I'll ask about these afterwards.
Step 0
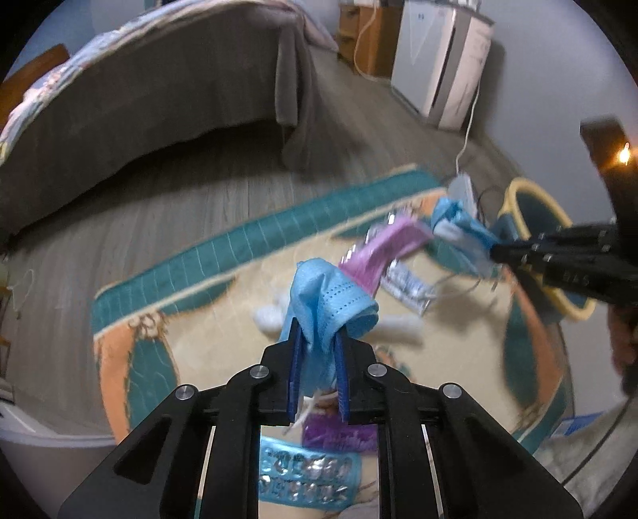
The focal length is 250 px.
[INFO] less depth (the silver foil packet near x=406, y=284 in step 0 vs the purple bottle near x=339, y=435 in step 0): purple bottle
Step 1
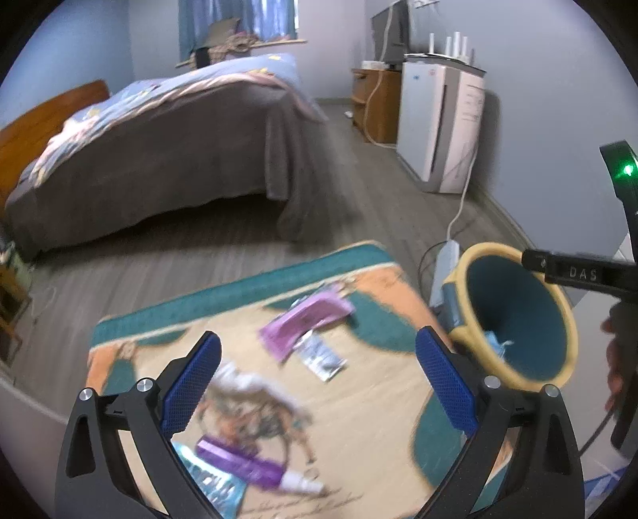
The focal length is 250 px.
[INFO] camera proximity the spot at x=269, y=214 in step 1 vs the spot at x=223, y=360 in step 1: spot at x=223, y=360 in step 1
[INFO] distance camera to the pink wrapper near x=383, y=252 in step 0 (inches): 9
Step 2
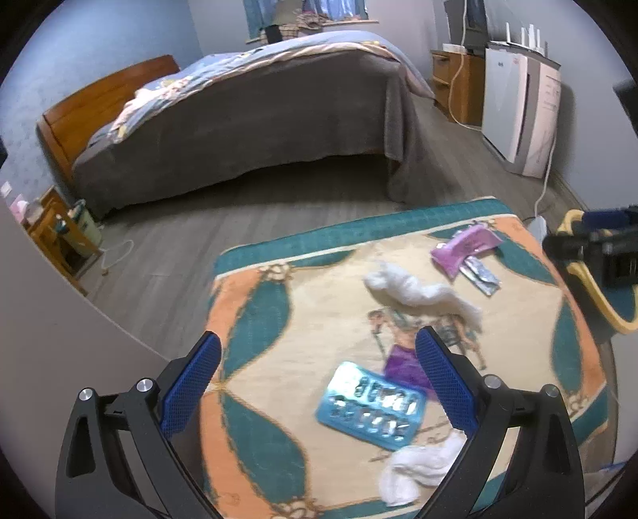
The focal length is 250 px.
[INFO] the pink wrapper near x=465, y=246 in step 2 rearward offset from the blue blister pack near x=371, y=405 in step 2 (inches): 3
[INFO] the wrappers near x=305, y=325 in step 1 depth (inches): 11
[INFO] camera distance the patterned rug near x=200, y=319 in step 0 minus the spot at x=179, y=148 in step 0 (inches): -20
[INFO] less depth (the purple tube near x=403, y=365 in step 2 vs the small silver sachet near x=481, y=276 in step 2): purple tube
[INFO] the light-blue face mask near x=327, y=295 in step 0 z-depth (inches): 4
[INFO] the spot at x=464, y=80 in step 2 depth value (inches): 38
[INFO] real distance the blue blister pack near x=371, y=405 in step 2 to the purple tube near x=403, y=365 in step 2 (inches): 2
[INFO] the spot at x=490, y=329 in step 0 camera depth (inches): 8
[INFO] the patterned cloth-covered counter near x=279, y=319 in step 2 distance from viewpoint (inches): 11
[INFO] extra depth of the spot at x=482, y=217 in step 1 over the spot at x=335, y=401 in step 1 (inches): 24
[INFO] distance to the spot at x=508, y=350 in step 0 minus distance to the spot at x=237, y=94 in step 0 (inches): -11
